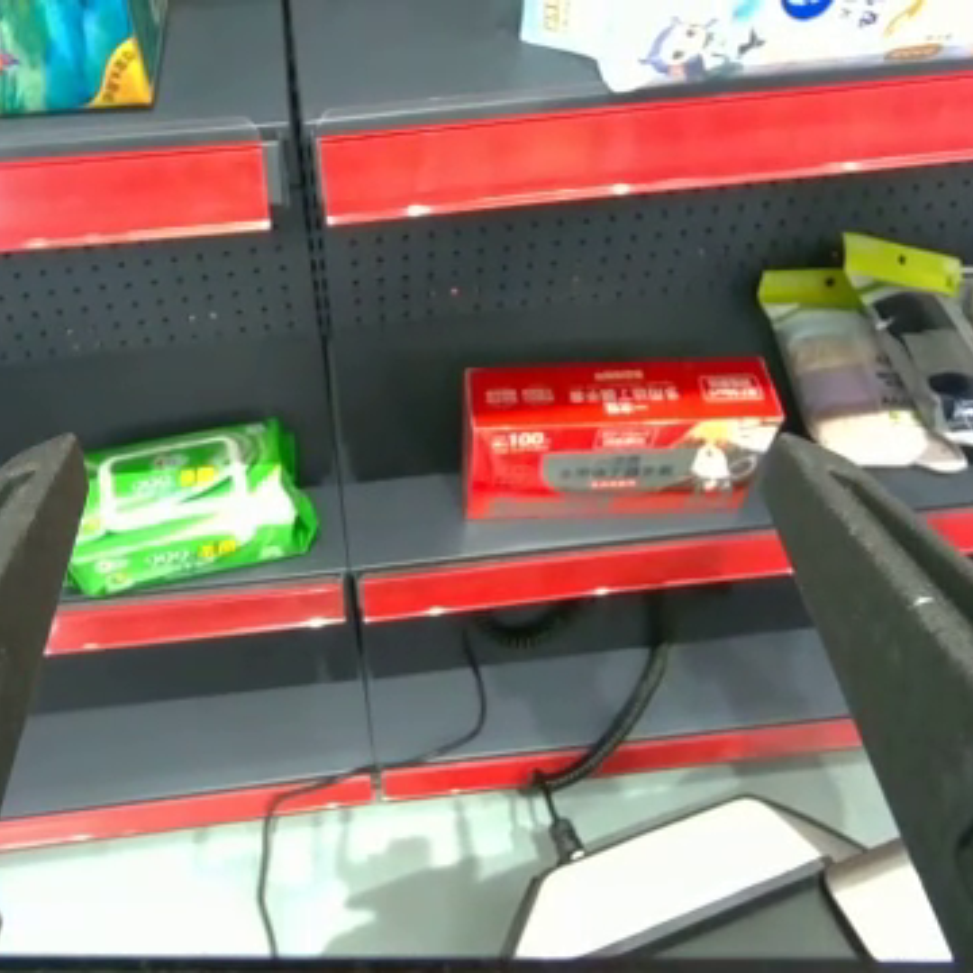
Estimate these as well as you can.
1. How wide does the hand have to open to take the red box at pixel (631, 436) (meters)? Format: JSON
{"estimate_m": 0.111}
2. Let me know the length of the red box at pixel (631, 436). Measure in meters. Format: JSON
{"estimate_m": 0.211}
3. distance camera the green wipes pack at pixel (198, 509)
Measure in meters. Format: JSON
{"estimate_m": 0.606}
